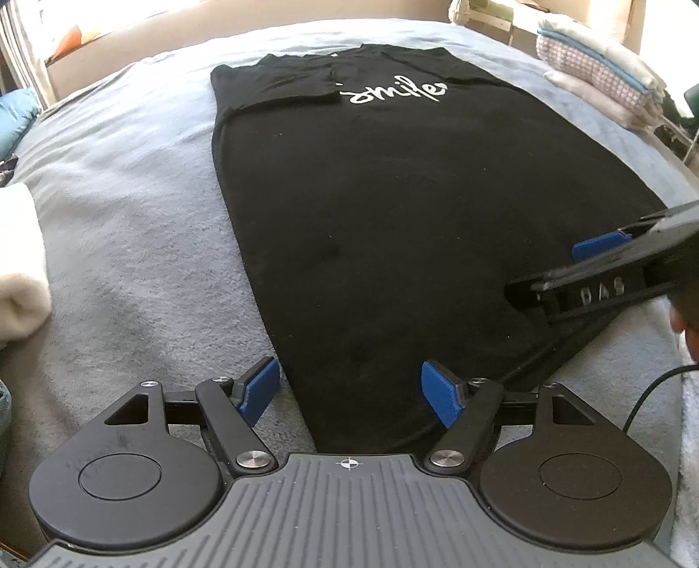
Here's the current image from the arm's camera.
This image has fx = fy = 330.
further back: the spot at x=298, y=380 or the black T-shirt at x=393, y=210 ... the black T-shirt at x=393, y=210
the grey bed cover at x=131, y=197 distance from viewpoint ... 0.228 m
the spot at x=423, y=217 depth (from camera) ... 0.216 m
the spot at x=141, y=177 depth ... 0.245 m
